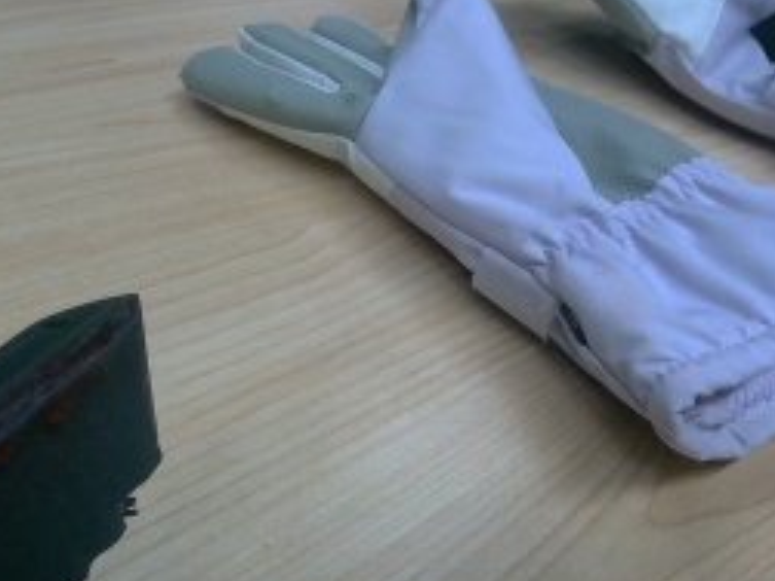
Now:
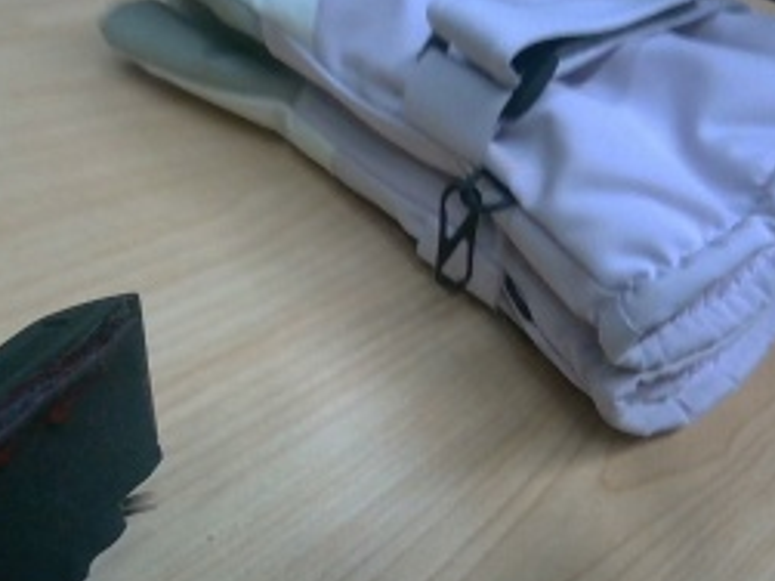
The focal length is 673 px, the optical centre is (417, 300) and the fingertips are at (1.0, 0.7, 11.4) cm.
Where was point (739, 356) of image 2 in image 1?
out of view
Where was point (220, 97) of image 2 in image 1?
[287, 133]
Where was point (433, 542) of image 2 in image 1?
[480, 564]
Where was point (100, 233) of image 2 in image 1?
[174, 255]
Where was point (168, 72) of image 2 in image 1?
[239, 112]
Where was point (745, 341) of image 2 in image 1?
out of view
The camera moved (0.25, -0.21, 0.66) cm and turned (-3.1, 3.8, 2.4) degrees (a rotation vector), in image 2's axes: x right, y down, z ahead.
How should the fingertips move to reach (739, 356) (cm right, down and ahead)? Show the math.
Match in image 1: out of view, so can't triangulate
Estimated depth ≈ 15.7 cm
Right of the camera = (x - centre x) · depth / focal length = (739 - 417) · 15.7 / 673 = 7.5 cm
Down from the camera = (y - centre y) · depth / focal length = (356 - 300) · 15.7 / 673 = 1.3 cm
Offset = (right, down, depth) - fingertips = (7.5, 1.3, 15.7) - (1.0, 0.7, 11.4) = (6.5, 0.6, 4.3) cm
Would the fingertips close on that exact spot? no
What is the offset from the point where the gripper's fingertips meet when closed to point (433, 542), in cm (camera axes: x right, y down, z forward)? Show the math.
Match in image 1: (480, 564)
Lens distortion: small
Corrected for the turn = (480, 564) rotated by (3.1, -3.8, -2.4) degrees = (444, 520)
Shift in y = 520 - 542 = -22 px
Pixels from centre = 520 - 300 = 220 px
Depth = (focal length · move down - pixels from centre · move ahead) / shift = (673 · (-0.21) - 220 · 0.66) / (-22) = (-141.33 - 145.2) / (-22) = -286.53 / (-22) = 13.0 cm
Right of the camera = (x - centre x) · depth / focal length = (433 - 417) · 13.0 / 673 = 0.3 cm
Down from the camera = (y - centre y) · depth / focal length = (542 - 300) · 13.0 / 673 = 4.7 cm
Offset = (right, down, depth) - fingertips = (0.3, 4.7, 13.0) - (1.0, 0.7, 11.4) = (-0.7, 4.0, 1.6) cm
Would the fingertips close on that exact spot? no
